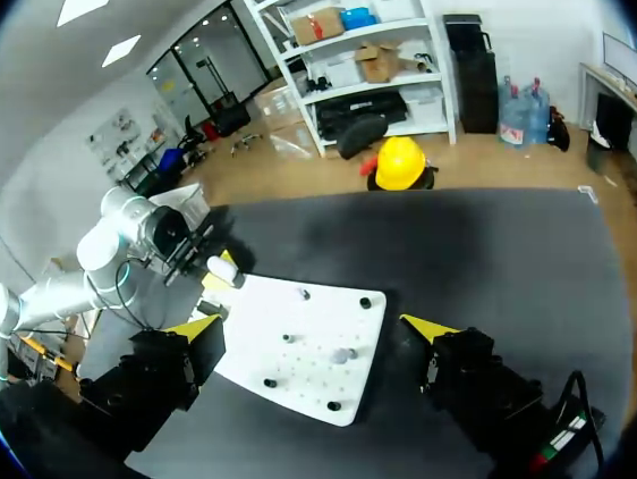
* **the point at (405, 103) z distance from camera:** 1627 millimeters
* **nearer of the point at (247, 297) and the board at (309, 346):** The board at (309, 346)
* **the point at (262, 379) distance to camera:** 249 millimeters
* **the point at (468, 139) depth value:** 1519 millimeters
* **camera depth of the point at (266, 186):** 2103 millimeters
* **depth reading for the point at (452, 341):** 68 millimeters
